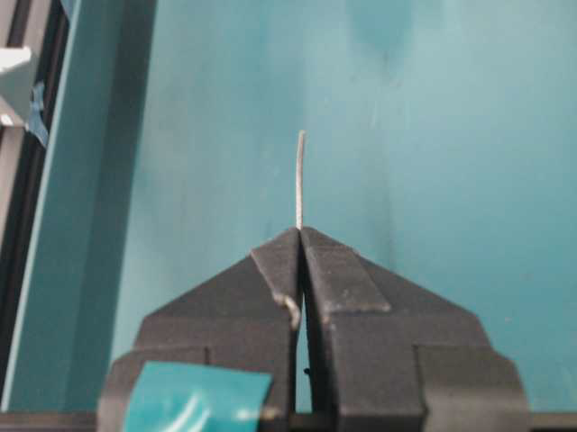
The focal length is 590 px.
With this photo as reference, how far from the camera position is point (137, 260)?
0.220 meters

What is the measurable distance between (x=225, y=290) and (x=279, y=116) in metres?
0.155

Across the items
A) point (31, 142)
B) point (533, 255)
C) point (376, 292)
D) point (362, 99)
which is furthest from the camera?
point (362, 99)

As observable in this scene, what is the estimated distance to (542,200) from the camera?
23.0 cm

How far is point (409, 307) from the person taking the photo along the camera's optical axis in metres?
0.088

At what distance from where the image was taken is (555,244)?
0.224m

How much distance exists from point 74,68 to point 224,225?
0.095 m

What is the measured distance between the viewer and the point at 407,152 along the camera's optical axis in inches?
9.29

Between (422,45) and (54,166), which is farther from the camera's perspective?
(422,45)

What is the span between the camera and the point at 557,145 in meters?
0.238

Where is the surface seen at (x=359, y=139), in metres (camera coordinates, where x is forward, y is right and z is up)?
(0.238, 0.030, 0.035)

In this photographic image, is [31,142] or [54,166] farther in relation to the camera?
[54,166]

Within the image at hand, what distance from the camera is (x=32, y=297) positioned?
213 mm

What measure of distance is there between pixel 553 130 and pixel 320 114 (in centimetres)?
9.6

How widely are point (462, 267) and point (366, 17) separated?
0.384ft

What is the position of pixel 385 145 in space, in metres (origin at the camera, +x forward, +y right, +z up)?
(0.237, 0.041, 0.032)

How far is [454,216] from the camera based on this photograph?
0.227 metres
